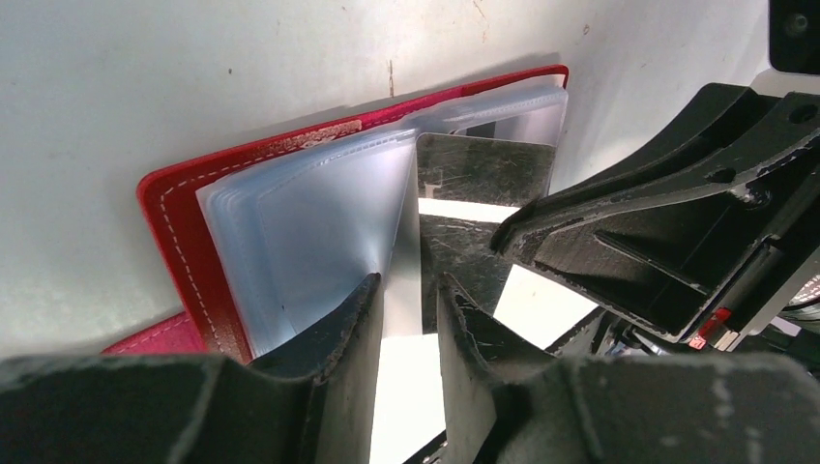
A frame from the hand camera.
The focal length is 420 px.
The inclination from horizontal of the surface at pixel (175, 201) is 4°.
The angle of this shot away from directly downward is 52°.
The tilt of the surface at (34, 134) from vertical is 90°.
